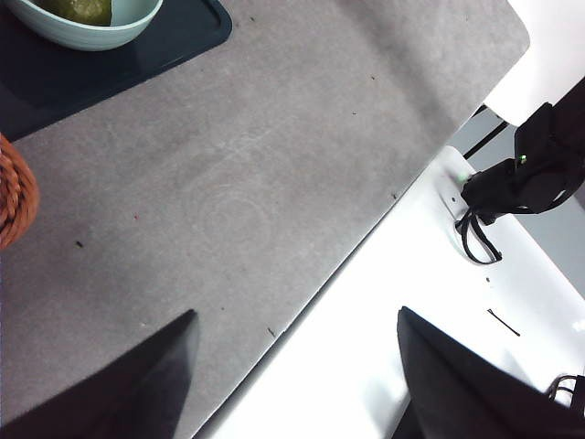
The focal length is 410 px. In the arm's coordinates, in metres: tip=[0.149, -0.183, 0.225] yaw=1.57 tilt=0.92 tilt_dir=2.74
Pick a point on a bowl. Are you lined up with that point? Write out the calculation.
Bowl: pixel (76, 36)
Spot straight below the gripper: (166, 383)
Error right in the image ≈ -0.106 m
Error up in the image ≈ 0.232 m
Image right, in the arm's axes = (cos(yaw), sin(yaw)) = (cos(1.57), sin(1.57)) = (0.001, 1.000)
Image up, in the arm's axes = (-sin(yaw), cos(yaw)) = (-1.000, 0.001)
Move = error right * image right + error up * image up = -0.106 * (0.001, 1.000) + 0.232 * (-1.000, 0.001) = (-0.232, -0.106) m
Goal = tip + move = (0.149, -0.183) + (-0.232, -0.106) = (-0.083, -0.289) m
Distance to move = sqrt((-0.232)^2 + (-0.106)^2) = 0.255 m
Lined up (within 0.02 m)? 0.255 >= 0.02, so no
